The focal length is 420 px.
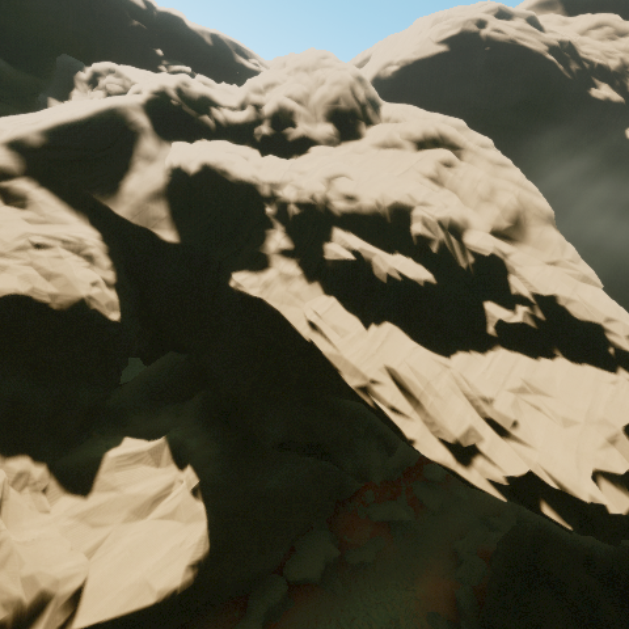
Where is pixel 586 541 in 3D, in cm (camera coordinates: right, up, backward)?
(1525, -1261, -2399)

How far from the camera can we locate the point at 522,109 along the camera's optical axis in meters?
56.9

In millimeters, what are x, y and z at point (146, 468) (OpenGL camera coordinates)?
(-7217, -6534, -18902)

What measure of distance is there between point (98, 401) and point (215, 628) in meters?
11.1

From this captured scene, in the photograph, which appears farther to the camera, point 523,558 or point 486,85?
point 486,85

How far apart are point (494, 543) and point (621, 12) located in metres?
96.2

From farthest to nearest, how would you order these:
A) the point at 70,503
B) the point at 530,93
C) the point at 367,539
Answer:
the point at 530,93
the point at 367,539
the point at 70,503

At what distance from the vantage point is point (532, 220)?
21540 mm

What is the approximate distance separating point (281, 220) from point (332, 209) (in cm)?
340

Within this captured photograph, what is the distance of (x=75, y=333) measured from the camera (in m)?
19.4

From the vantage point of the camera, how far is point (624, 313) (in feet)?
59.5

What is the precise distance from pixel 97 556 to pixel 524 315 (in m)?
19.5

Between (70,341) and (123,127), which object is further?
(123,127)

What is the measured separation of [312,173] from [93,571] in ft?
64.9

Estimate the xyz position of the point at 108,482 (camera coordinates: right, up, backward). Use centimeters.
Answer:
(-823, -665, -1768)

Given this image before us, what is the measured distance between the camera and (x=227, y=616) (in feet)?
65.5

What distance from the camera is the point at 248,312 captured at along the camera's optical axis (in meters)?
22.2

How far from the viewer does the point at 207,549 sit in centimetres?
1817

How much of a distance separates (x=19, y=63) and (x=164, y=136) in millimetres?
23681

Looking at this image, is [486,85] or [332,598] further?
[486,85]

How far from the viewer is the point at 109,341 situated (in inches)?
841

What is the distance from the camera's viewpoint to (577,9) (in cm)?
7370

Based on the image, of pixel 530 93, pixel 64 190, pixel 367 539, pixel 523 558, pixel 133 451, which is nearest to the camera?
pixel 133 451
